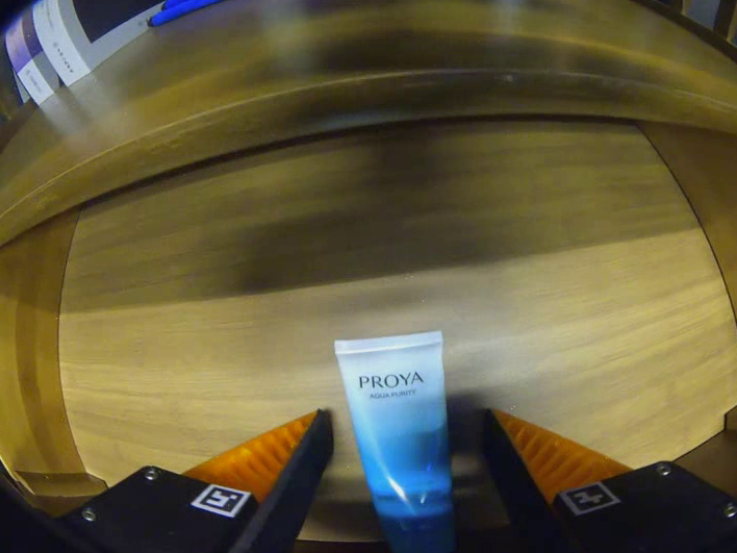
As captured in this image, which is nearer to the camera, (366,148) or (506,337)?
(506,337)

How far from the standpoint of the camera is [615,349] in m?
0.133

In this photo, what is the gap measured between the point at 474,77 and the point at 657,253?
0.573 ft

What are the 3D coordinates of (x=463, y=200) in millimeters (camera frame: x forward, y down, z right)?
(176, -48, 51)

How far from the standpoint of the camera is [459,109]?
0.204ft

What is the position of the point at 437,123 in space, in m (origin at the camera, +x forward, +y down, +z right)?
(0.199, -0.115, 0.043)

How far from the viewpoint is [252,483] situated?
0.085 meters

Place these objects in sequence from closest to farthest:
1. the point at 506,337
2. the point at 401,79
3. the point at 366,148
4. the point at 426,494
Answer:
1. the point at 401,79
2. the point at 426,494
3. the point at 506,337
4. the point at 366,148

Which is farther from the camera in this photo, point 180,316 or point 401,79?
point 180,316

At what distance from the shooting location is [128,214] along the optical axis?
0.218 m

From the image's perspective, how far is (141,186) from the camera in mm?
226

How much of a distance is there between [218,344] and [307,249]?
75 millimetres

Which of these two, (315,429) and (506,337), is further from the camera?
(506,337)

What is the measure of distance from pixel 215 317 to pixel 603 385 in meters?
0.203

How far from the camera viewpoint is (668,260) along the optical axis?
142 mm

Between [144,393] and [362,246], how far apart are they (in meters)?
0.165

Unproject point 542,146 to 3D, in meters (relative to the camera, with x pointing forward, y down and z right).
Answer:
(0.183, -0.097, 0.109)

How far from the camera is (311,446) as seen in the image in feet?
0.380

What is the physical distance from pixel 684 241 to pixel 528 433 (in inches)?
6.81

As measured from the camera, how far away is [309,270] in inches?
6.85

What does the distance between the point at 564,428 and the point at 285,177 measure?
22.1 cm

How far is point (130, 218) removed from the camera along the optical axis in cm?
21.6

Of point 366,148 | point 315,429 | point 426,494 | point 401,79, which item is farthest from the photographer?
point 366,148
